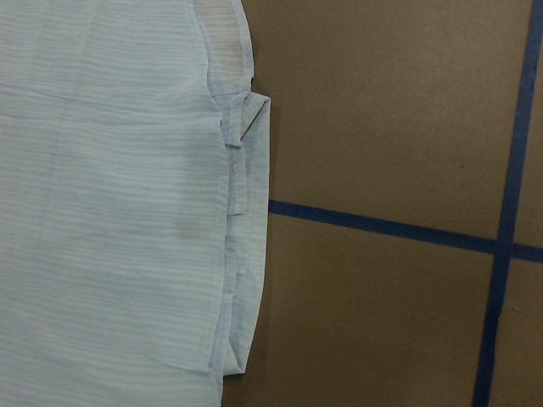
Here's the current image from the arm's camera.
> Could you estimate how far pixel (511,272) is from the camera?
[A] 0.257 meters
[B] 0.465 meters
[A] 0.257 meters
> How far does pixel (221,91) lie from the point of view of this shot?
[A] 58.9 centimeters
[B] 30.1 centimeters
[B] 30.1 centimeters
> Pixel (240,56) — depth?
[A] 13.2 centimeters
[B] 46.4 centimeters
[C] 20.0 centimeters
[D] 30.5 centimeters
[D] 30.5 centimeters
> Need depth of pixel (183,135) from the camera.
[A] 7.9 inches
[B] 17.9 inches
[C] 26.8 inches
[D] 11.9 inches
[D] 11.9 inches
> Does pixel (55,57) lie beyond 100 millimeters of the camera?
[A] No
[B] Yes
[B] Yes
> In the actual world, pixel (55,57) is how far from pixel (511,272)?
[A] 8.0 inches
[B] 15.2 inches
[B] 15.2 inches
